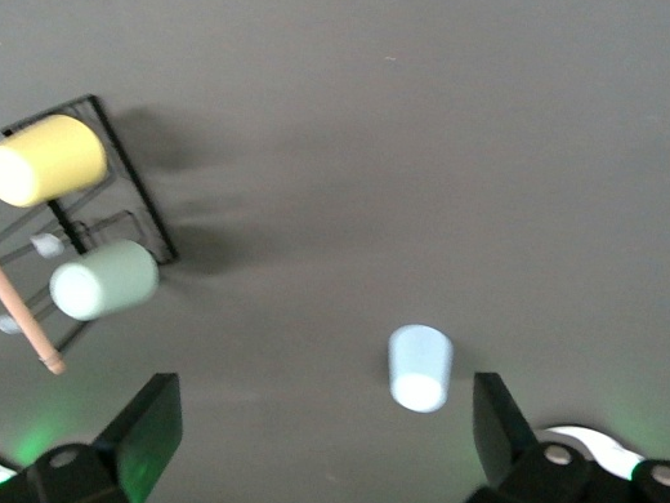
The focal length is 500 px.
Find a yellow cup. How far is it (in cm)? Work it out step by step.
Location: (50, 160)
Edges: (30, 126), (54, 197)
Size in the image = √((54 - 30)² + (197 - 126)²) = 75 px
Physical size ≈ 7.3 cm
Depth = focal length · physical size / size in the image = 500 · 7.3 / 75 = 48.7 cm
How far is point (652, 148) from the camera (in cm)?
50.9
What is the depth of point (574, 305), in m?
0.605
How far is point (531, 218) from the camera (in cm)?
56.2
